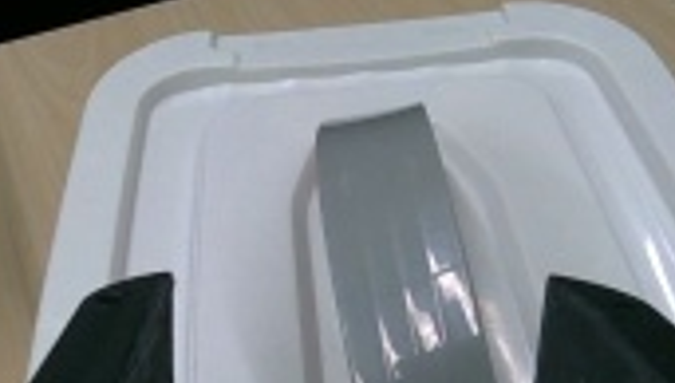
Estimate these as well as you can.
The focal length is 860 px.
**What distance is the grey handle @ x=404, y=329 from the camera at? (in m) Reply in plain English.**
The grey handle @ x=404, y=329 sits 0.157 m from the camera.

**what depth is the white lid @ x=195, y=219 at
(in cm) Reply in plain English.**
The white lid @ x=195, y=219 sits 21.6 cm from the camera.

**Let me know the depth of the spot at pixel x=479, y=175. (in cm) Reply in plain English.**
The spot at pixel x=479, y=175 sits 22.9 cm from the camera.

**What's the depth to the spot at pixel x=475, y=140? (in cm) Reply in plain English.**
The spot at pixel x=475, y=140 appears at a camera distance of 24.1 cm.

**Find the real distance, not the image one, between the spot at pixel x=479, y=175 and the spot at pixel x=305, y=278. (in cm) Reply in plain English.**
Measured point to point, the spot at pixel x=479, y=175 and the spot at pixel x=305, y=278 are 5.9 cm apart.

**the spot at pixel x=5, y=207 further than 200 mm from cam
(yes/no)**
yes

